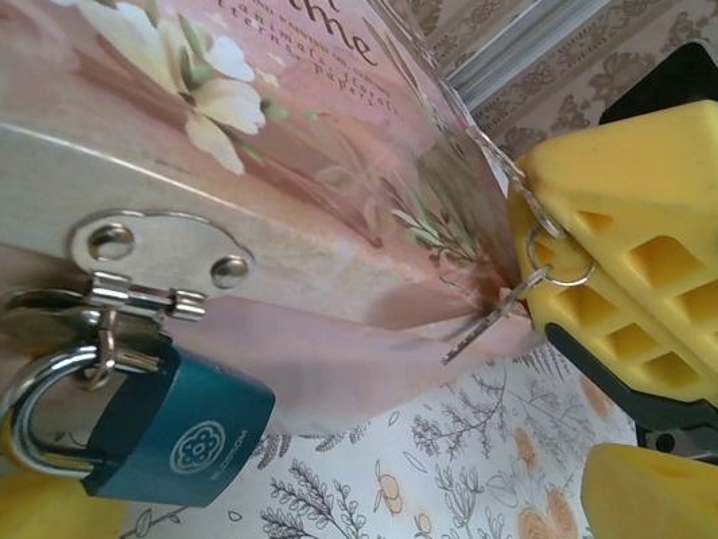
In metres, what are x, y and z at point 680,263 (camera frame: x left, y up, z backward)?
(-0.060, 0.001, -0.099)

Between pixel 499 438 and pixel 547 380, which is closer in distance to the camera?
pixel 499 438

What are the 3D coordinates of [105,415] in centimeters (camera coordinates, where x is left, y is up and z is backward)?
(3.8, -2.2, -7.8)

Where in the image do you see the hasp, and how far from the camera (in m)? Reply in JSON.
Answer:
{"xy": [152, 259], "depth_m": 0.065}

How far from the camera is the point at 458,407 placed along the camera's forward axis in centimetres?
25.6

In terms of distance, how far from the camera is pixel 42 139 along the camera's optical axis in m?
0.048

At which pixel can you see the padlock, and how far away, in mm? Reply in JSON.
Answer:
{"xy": [177, 434], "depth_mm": 75}

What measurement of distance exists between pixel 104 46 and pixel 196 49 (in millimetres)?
17

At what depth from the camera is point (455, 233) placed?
0.380 ft

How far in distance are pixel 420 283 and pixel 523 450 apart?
0.224m

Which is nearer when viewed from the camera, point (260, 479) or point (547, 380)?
point (260, 479)

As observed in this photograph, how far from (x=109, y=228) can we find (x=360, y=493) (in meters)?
0.144

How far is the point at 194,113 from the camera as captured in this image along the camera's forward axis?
0.220 feet

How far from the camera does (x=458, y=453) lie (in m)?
0.234

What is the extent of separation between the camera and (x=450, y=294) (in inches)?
4.02

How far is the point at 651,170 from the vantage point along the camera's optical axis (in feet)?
0.318

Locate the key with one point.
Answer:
[482, 333]

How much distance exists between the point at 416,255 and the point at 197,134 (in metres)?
0.045

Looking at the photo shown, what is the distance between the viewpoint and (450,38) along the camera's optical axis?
640 mm

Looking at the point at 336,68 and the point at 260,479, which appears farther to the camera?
the point at 260,479
